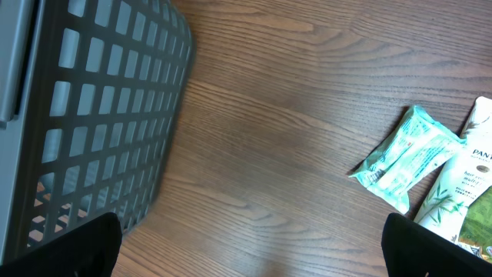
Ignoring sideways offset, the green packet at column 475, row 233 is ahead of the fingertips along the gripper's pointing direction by 153 millimeters.
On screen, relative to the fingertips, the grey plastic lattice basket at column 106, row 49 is higher.
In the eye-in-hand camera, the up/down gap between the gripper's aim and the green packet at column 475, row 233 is 166 millimeters down.
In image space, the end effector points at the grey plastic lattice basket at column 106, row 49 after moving up.
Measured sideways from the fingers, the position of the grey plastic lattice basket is 113 millimeters left.
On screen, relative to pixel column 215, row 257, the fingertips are higher.
